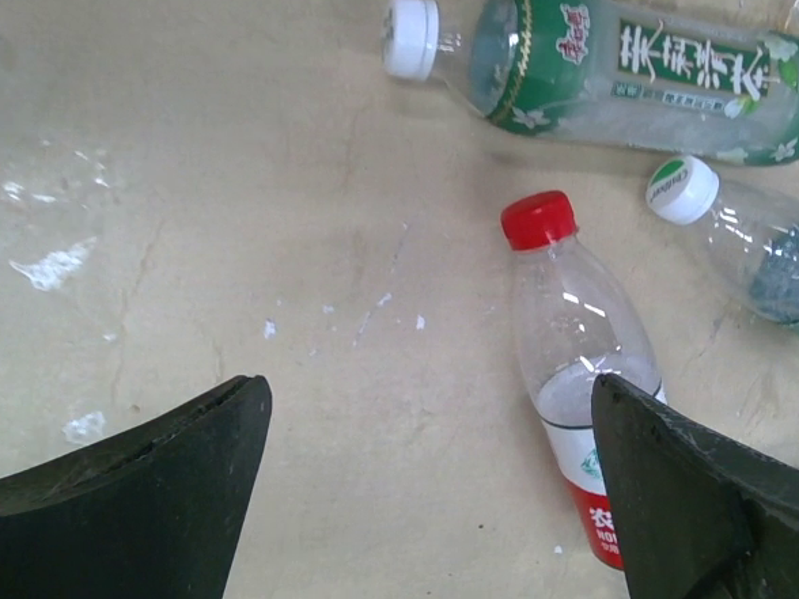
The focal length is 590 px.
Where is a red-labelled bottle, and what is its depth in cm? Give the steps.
Position in the image: (579, 332)
Endpoints: (532, 399), (652, 351)
Apparent size = sqrt((652 - 532)**2 + (399 - 351)**2) = 129 px
True size ~ 6.2 cm
Distance from the camera = focal length * true size / apparent size = 590 * 6.2 / 129 = 28.4 cm
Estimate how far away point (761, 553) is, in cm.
6.9
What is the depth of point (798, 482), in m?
0.08
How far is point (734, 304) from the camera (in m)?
0.36
